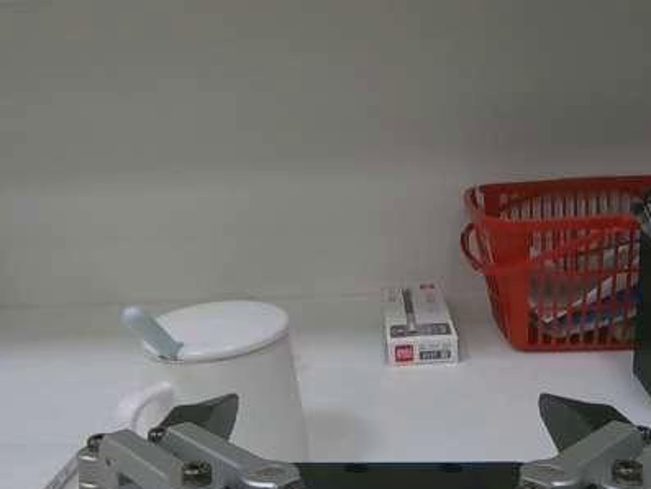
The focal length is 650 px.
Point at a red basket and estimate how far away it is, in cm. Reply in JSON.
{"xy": [556, 242], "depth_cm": 48.7}
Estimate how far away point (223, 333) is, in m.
0.357
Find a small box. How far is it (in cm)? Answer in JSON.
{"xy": [417, 322], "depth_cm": 55.5}
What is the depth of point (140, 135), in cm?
67.6
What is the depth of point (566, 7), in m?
0.604
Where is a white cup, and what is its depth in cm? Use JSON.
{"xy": [235, 348], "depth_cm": 33.8}
